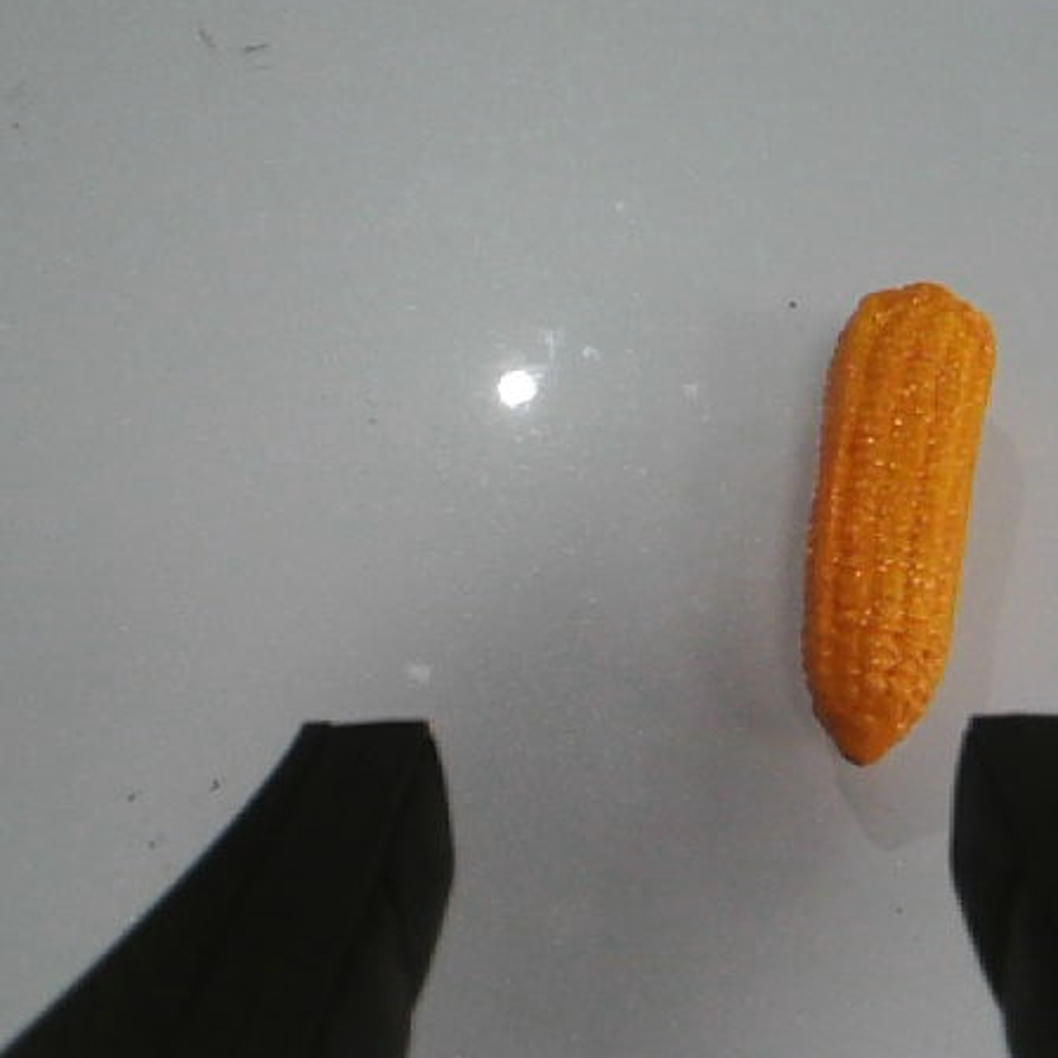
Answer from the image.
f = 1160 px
required jaw opening for the corn - 3.9 centimetres
length (the corn) - 13.4 centimetres
